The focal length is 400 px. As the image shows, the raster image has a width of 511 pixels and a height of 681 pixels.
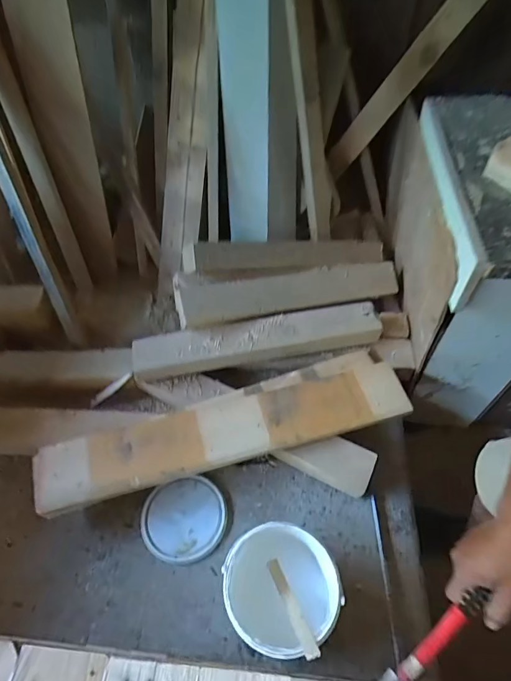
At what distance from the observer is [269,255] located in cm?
108.6

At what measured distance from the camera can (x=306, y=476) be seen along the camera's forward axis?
0.94 metres

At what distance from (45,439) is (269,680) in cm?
68.4

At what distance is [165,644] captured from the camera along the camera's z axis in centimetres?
75.6

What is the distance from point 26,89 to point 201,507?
41.12 inches

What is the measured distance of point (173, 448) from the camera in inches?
33.84

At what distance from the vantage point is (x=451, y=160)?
899mm

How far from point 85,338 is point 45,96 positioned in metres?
0.59

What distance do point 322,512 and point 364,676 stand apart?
0.28 m

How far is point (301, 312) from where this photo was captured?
1041 mm

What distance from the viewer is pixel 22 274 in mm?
1171

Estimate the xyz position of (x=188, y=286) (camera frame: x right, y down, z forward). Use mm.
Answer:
(-166, -134, 993)

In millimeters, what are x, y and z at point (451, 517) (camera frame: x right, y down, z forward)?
(523, 473, 1076)

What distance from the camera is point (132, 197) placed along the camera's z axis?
47.02 inches

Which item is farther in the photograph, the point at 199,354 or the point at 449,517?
the point at 449,517

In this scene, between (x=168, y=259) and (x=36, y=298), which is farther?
(x=168, y=259)

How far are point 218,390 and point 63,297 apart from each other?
0.48 m

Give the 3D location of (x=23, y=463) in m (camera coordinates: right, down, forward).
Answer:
(-0.544, 0.289, 0.950)

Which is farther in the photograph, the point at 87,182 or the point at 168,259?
the point at 168,259

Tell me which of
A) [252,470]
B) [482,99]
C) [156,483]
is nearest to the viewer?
[156,483]

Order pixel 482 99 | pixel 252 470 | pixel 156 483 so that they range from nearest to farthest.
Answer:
pixel 156 483, pixel 252 470, pixel 482 99

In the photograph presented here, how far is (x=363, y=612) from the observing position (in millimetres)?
780

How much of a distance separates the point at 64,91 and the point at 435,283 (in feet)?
3.13
